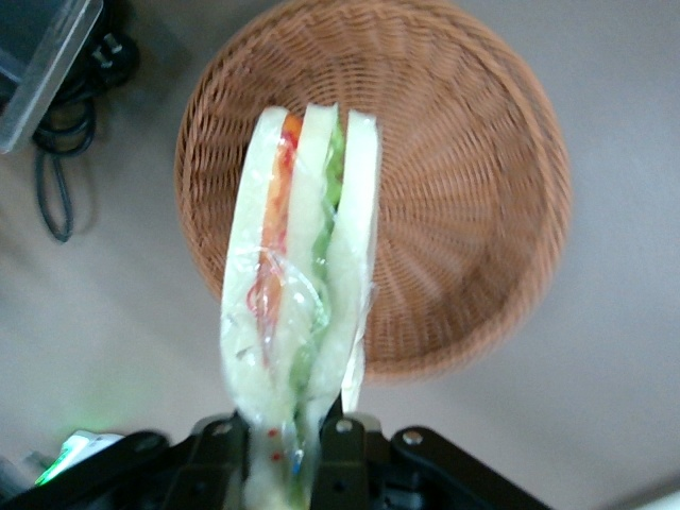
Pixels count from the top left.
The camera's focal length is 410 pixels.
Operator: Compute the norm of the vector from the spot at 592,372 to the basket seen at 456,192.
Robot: It's about 210 mm.
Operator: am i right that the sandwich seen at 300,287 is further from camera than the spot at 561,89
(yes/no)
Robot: No.
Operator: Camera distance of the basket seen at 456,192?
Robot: Around 328 mm.
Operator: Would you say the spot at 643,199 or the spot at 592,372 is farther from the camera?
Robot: The spot at 592,372 is deeper.
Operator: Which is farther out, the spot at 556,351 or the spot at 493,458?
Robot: That's the spot at 493,458.
